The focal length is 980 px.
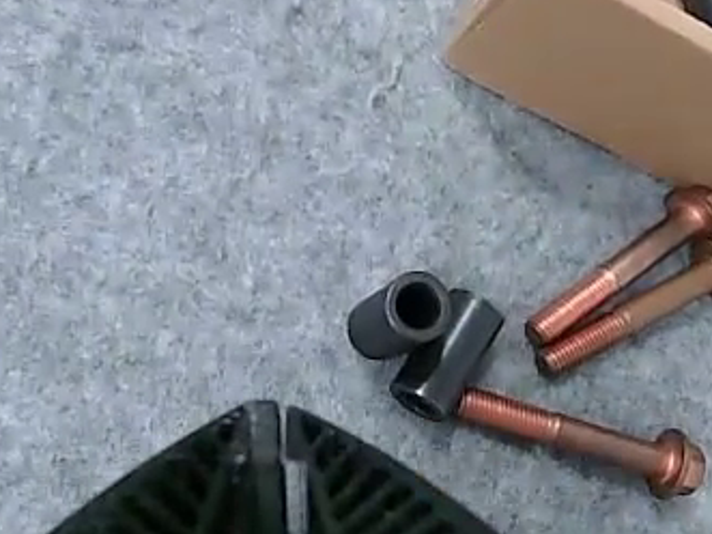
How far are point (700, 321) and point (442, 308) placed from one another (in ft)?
0.32

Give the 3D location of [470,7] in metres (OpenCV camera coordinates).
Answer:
(0.030, -0.069, 0.262)

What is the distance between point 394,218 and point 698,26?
0.289ft

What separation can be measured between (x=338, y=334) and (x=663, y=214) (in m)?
0.11

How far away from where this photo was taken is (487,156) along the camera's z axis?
11.02 inches

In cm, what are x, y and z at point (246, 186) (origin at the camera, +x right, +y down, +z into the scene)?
(-2.9, -2.1, 25.5)

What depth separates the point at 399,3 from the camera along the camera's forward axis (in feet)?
0.91

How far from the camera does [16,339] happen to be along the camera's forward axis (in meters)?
0.23

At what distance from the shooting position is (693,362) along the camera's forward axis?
287 millimetres

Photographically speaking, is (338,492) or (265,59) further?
(265,59)

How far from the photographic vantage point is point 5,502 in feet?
0.74

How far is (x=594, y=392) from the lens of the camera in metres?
0.28

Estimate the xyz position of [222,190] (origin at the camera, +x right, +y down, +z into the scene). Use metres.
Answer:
(-0.035, -0.020, 0.253)

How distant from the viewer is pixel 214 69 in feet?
0.85

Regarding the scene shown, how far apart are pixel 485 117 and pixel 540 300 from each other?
0.05m

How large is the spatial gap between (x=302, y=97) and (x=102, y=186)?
59 millimetres

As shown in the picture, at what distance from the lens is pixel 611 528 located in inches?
10.56

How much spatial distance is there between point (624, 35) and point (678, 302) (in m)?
0.08

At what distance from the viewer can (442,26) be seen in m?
0.28

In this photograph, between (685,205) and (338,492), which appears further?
(685,205)
